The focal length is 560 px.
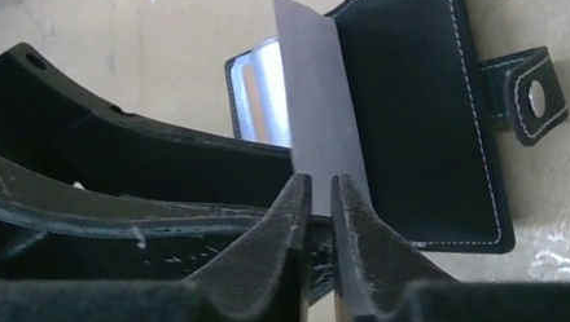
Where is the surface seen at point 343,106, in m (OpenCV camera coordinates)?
(0.023, -0.021, 0.214)

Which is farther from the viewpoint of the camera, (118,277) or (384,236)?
(118,277)

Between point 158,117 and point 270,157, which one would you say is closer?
point 270,157

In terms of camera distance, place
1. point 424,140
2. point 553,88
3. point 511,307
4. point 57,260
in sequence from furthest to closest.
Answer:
point 424,140 → point 553,88 → point 57,260 → point 511,307

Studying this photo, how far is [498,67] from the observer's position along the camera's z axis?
0.560ft

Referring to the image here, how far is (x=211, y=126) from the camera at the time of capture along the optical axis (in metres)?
0.335

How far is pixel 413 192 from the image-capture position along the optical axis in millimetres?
204

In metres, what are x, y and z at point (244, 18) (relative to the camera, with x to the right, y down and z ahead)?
(-0.021, -0.075, 0.295)

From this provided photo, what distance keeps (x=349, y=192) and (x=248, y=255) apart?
4.5 centimetres

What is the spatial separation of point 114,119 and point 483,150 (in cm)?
12.3

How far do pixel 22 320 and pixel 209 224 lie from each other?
0.111 meters

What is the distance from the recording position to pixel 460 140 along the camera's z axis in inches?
7.25

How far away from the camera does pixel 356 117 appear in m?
0.219

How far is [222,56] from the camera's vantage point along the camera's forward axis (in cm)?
31.6

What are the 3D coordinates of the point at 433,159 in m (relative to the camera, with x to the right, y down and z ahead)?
(0.052, 0.000, 0.195)

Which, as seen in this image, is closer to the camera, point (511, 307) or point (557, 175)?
point (511, 307)

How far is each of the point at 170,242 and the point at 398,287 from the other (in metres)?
0.081

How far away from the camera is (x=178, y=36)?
13.77 inches

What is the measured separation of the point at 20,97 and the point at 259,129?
0.115m

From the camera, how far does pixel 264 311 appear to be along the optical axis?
0.068 m

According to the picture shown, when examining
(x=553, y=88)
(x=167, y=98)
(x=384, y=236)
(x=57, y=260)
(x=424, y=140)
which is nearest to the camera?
(x=384, y=236)

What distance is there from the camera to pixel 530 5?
0.175 meters

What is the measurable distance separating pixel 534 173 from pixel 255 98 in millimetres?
137
